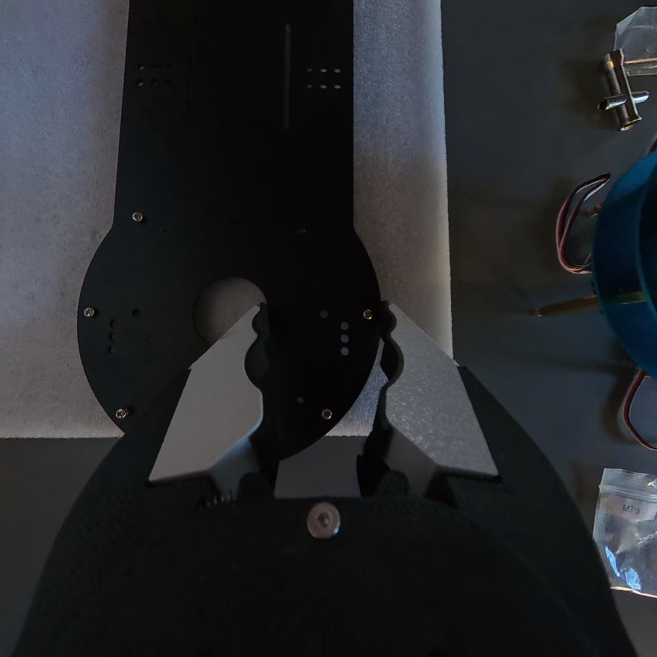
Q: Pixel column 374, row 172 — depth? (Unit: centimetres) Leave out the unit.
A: 16.6
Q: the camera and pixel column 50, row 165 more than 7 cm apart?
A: Yep.
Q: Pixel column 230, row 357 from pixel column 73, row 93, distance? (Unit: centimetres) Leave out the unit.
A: 20.3
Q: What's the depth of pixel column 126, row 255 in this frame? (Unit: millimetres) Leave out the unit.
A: 148
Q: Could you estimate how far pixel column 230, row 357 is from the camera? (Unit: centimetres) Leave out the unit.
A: 9.6
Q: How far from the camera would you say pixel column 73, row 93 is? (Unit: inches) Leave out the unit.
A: 6.5
